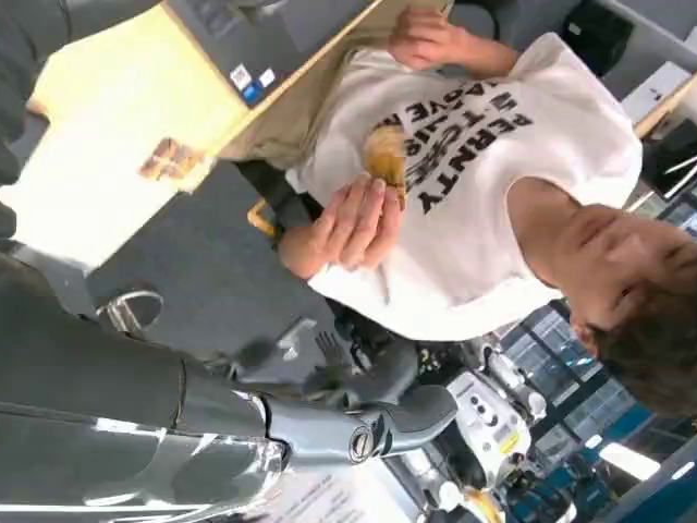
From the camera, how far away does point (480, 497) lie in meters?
1.764

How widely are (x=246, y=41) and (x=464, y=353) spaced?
1.777m

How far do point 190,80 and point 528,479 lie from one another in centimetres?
190.4

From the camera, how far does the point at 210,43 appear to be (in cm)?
43.2

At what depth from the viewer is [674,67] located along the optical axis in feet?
7.789

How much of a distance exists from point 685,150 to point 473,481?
7.103 ft

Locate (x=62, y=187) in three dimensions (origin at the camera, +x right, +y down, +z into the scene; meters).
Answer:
(-0.288, -0.074, 0.464)

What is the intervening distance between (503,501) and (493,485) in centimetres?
10.7

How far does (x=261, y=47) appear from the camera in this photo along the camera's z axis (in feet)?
1.538

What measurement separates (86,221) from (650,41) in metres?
2.900

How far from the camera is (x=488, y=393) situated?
1.858 m

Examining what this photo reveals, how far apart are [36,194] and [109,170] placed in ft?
0.236

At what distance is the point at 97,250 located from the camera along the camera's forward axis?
54.1cm

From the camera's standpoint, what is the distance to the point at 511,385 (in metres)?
1.967

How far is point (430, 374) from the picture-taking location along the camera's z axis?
2.001 metres

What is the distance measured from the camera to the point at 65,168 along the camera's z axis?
1.482 feet

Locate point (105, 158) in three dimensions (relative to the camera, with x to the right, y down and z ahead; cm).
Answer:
(-25.0, -10.6, 47.6)

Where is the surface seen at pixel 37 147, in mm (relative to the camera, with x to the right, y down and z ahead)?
(-274, -100, 404)
